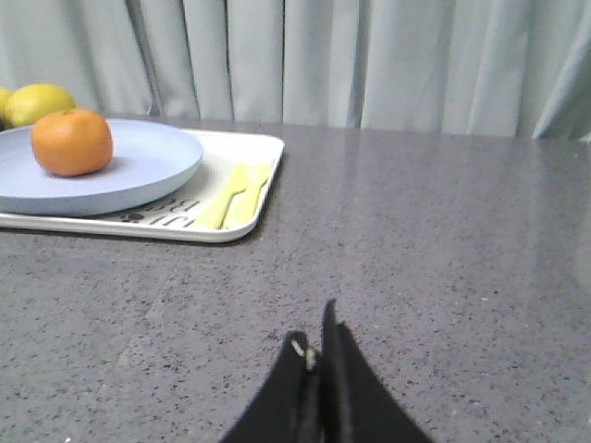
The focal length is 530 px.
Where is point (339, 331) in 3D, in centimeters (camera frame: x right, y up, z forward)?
(0.9, -2.3, 11.2)

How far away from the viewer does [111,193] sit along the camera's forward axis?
0.439 meters

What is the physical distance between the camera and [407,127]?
76.2 centimetres

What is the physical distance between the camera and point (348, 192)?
553 mm

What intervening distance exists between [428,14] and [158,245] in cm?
47.4

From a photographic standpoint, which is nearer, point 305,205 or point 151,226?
point 151,226

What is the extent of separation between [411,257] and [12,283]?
0.964 ft

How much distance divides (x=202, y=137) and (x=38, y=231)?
264 mm

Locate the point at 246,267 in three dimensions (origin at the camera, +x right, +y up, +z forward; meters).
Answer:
(-0.037, -0.035, 0.406)

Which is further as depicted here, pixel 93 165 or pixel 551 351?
pixel 93 165

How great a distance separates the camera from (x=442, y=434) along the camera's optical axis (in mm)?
266

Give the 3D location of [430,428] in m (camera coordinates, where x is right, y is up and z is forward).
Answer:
(0.068, -0.104, 0.270)

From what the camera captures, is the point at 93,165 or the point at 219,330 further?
the point at 93,165

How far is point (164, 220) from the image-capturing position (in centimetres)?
46.8

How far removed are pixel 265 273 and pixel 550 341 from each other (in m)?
0.197

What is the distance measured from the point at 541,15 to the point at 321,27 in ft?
0.920

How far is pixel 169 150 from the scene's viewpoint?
59.1cm

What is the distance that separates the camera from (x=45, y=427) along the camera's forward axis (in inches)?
10.37

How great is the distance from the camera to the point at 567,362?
0.318m

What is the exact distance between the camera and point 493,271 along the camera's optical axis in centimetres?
41.4

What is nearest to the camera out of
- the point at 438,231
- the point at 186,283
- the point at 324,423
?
the point at 324,423

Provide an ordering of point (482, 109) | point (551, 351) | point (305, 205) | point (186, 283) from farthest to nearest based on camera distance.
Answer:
point (482, 109) → point (305, 205) → point (186, 283) → point (551, 351)

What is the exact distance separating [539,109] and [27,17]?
709mm
